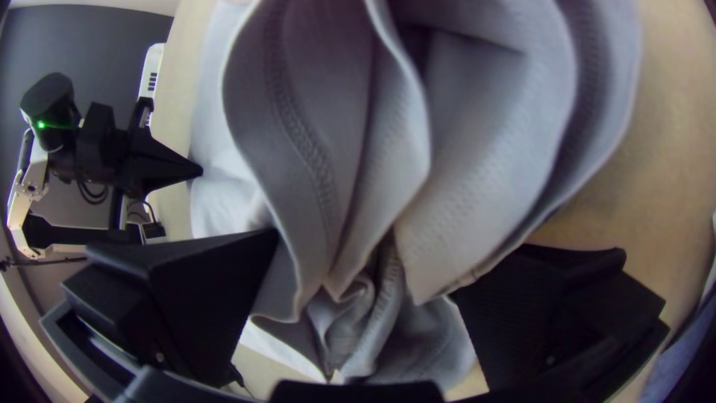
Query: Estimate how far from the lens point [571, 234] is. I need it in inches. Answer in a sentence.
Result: That's 2.9 inches.
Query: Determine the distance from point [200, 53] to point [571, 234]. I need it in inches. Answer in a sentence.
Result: They're about 16.3 inches apart.
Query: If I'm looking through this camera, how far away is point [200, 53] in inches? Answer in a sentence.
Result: Its depth is about 11.0 inches.
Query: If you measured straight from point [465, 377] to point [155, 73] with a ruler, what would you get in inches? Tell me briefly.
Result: About 48.4 inches apart.
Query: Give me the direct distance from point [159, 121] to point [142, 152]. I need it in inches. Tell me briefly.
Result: 14.4 inches or so.
